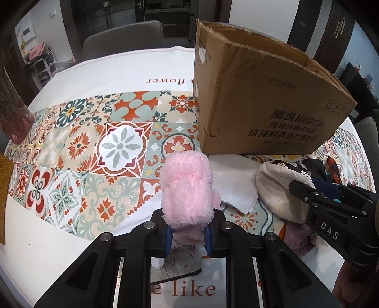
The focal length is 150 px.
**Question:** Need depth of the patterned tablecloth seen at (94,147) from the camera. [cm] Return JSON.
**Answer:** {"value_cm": 20.7}

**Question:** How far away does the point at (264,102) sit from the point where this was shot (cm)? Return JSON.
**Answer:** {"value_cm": 11.5}

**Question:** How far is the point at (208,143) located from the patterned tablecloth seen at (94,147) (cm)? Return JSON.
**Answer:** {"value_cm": 18.2}

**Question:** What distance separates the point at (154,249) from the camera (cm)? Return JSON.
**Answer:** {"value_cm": 6.3}

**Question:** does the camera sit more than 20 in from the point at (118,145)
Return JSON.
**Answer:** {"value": false}

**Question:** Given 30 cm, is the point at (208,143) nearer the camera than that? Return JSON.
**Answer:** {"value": true}

